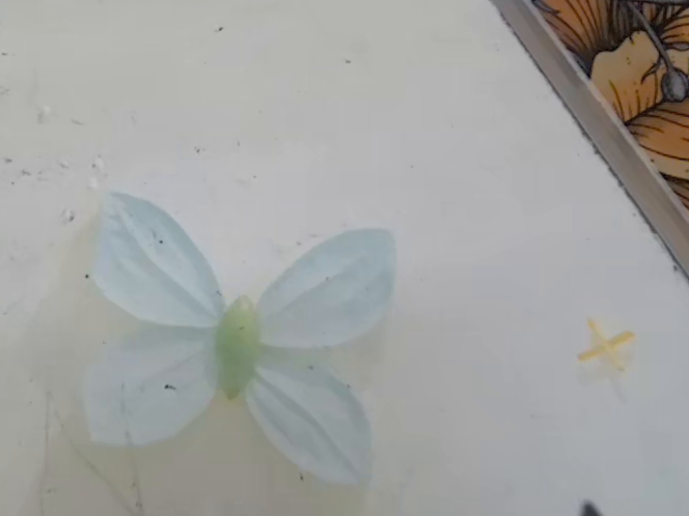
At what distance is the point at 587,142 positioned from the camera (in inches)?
11.97

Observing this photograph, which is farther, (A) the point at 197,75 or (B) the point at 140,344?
(A) the point at 197,75

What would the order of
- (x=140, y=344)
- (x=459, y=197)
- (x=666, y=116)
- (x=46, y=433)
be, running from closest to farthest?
(x=46, y=433) < (x=140, y=344) < (x=459, y=197) < (x=666, y=116)

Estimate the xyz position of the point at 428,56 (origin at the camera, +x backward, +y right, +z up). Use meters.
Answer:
(-0.311, 0.034, 0.084)

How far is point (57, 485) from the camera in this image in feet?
0.61

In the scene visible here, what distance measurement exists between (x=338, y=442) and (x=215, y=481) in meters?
0.04

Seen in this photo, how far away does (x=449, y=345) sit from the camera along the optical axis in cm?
24.0

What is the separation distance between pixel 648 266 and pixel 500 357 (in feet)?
0.24

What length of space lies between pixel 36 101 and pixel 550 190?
201mm

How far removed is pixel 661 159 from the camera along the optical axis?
377 millimetres

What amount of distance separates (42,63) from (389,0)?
16.1cm

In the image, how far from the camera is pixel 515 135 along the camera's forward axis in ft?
0.98

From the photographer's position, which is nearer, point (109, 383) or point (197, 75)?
point (109, 383)

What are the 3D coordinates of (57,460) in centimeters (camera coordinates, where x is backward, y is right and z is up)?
(-18.8, -8.1, -5.3)

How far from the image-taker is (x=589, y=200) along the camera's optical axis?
288mm

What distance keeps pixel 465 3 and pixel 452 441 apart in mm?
199

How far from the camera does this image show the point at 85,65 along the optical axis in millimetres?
262

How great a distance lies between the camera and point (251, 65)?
0.28 metres

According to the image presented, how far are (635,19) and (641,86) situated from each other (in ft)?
0.10

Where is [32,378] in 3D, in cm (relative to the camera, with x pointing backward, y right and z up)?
(-19.7, -9.3, -3.3)

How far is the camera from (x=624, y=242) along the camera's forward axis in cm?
28.1

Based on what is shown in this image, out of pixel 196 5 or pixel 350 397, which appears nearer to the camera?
pixel 350 397

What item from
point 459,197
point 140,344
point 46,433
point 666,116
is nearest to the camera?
point 46,433
